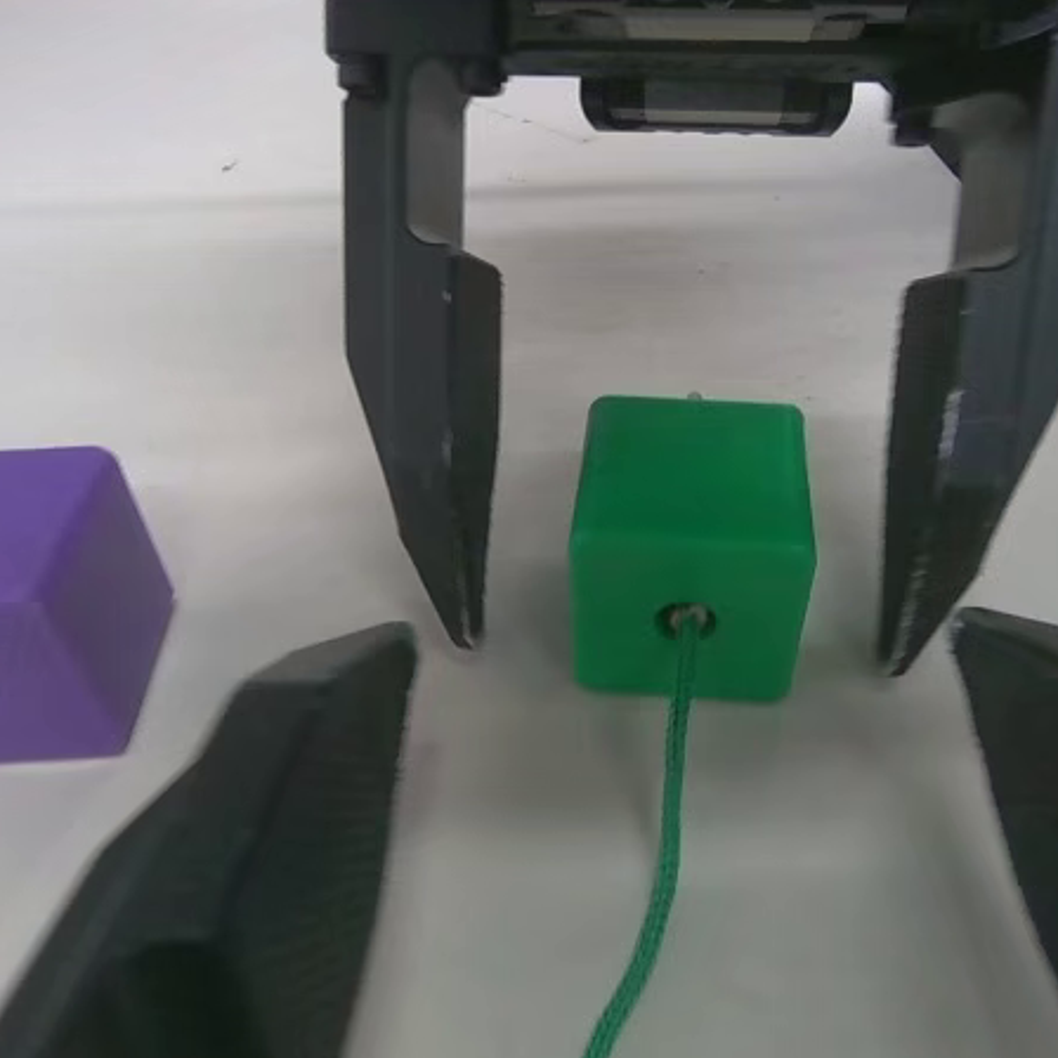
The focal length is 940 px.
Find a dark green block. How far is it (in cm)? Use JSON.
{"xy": [693, 499], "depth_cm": 11.0}
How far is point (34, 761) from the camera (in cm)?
12.0
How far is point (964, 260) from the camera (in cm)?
11.0
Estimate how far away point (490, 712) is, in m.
0.123
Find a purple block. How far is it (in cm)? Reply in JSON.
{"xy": [5, 577], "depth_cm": 10.2}
